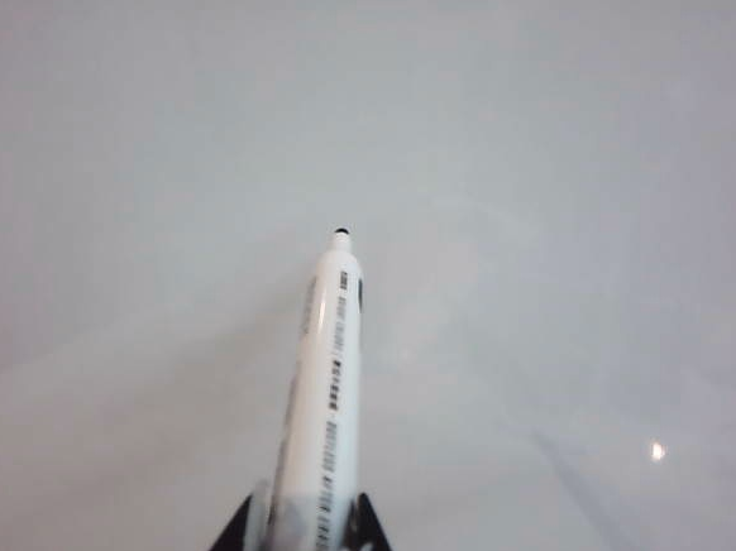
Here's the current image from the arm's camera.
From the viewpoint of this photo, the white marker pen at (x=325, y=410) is 11.5 centimeters away.
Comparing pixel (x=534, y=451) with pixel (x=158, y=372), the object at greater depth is pixel (x=158, y=372).
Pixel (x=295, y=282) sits 23.9 centimeters from the camera.
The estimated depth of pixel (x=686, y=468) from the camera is 19.6 centimeters.
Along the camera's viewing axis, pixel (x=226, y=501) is 28.6 centimeters out.
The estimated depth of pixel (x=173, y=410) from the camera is 28.6 centimeters.
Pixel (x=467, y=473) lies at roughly 22.8 centimeters from the camera.
